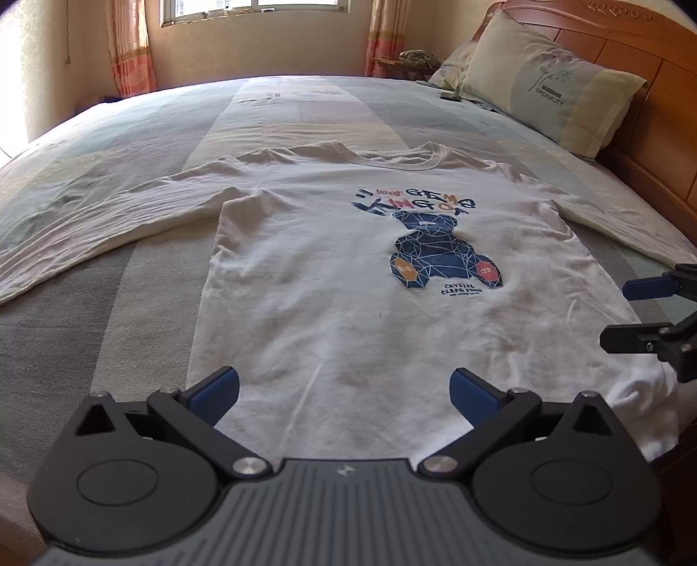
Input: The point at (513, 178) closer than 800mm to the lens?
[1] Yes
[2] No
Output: [1]
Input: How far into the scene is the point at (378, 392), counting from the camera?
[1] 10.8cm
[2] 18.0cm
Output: [2]
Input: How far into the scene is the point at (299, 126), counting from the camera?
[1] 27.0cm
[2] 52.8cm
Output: [2]
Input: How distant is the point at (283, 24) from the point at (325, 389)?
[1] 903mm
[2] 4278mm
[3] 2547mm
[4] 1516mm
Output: [3]
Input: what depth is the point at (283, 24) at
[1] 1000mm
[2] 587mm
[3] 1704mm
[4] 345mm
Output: [3]
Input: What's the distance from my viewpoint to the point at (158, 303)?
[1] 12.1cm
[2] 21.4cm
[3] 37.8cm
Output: [2]
